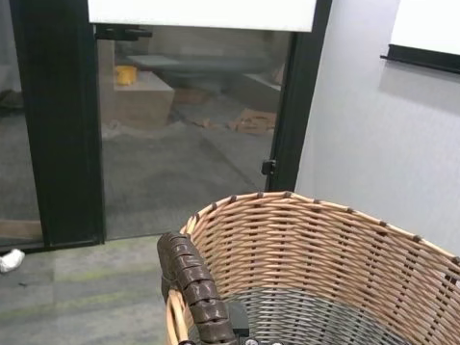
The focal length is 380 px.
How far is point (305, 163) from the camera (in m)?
2.019
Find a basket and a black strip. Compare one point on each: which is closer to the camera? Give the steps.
Basket: pixel (365, 298), depth ≈ 31.9 cm
Black strip: pixel (307, 44), depth ≈ 175.9 cm
Comparison: 31.9 < 175.9
Answer: basket
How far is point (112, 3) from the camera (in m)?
1.428
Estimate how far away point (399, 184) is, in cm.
146.1
